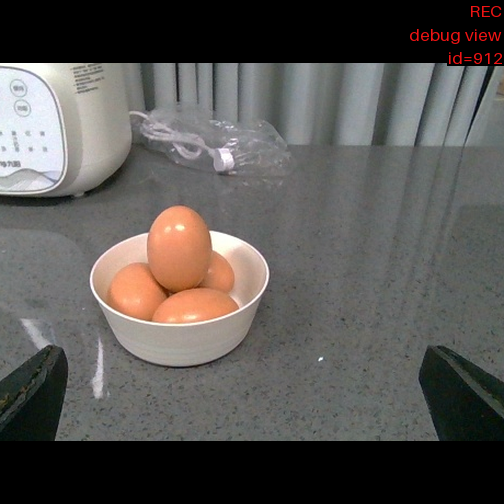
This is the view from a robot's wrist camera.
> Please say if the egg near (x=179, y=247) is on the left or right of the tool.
Left, no doubt.
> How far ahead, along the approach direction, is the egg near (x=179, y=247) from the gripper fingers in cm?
Approx. 16.5 cm.
